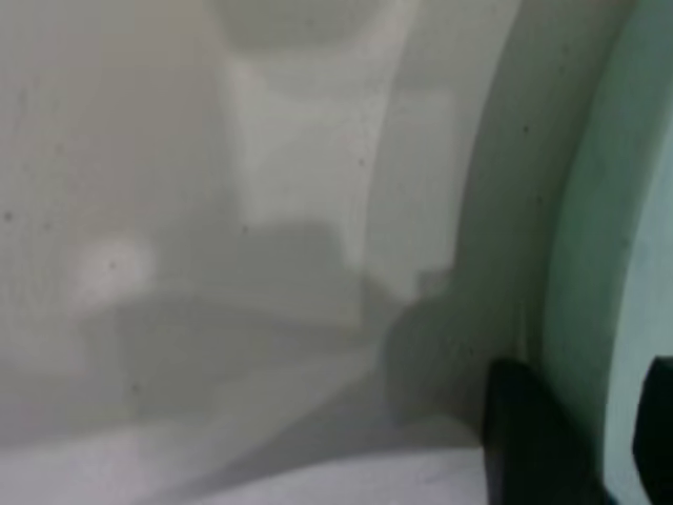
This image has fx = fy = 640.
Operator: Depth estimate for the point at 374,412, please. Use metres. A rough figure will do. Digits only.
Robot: 0.11
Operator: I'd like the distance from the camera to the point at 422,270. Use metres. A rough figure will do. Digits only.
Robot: 0.10
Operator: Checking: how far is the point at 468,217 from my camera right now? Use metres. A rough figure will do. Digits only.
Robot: 0.10
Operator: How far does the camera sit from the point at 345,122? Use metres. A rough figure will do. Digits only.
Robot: 0.09
